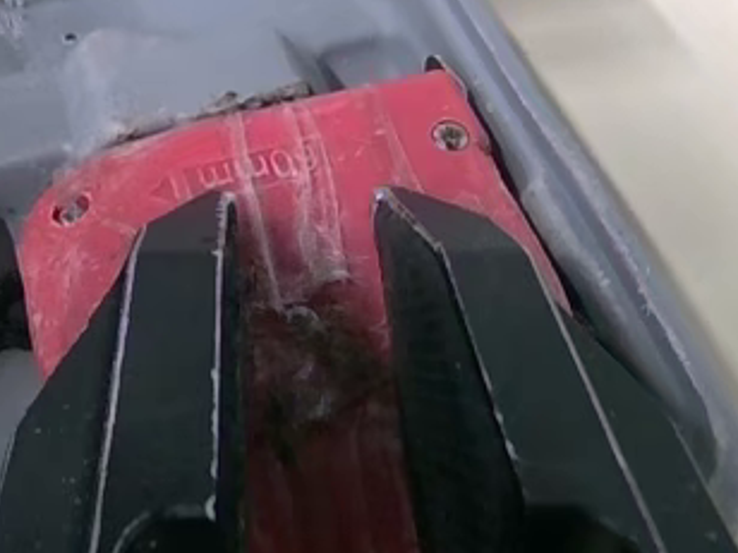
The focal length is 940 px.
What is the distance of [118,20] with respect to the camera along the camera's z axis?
138 millimetres

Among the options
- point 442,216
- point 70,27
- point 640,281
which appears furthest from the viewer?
point 70,27

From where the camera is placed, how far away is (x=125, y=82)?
0.385 ft

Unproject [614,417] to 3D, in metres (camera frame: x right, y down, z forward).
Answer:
(0.016, 0.009, 0.067)

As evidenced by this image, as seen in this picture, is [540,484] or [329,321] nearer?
[540,484]

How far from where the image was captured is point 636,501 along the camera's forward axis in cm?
6.3

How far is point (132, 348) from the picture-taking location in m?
0.067

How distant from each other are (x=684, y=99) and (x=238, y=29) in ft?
0.244

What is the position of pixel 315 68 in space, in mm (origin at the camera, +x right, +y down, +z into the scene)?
(-8, -31, 138)

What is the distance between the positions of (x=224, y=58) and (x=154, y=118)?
16 millimetres

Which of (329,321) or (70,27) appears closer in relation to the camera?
(329,321)

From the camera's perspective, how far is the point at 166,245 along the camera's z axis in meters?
0.077

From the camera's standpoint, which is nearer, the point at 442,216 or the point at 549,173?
the point at 442,216

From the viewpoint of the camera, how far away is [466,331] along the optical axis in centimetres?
7.1

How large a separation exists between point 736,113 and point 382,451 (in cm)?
9.6

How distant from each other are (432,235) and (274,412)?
0.088 feet

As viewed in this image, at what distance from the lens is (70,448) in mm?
62

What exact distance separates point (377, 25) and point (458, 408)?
0.281ft

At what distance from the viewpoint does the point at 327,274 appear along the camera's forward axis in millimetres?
99

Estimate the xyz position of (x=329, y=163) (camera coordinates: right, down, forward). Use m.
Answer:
(-0.005, -0.013, 0.110)

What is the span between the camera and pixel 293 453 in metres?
0.094

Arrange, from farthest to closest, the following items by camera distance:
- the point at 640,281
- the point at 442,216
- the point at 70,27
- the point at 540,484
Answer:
the point at 70,27 → the point at 640,281 → the point at 442,216 → the point at 540,484

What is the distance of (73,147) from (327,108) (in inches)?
1.26
